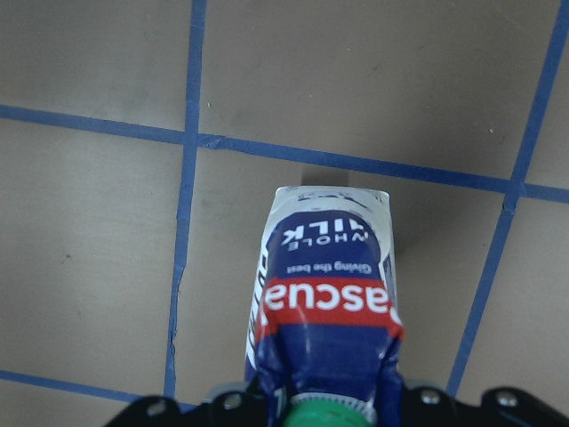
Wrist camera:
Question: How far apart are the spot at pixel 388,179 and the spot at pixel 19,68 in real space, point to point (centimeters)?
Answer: Around 28.1 cm

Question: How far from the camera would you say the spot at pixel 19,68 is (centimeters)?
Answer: Around 29.9 cm

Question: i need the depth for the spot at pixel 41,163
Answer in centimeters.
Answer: Around 31.8 cm

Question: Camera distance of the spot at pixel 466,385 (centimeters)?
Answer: Around 34.5 cm

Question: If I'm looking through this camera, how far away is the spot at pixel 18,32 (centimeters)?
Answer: Around 29.2 cm

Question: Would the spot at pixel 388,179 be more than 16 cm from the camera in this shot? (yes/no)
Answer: Yes

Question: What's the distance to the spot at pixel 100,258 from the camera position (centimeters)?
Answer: Around 33.7 cm

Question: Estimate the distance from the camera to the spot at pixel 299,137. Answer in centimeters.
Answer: Around 29.8 cm

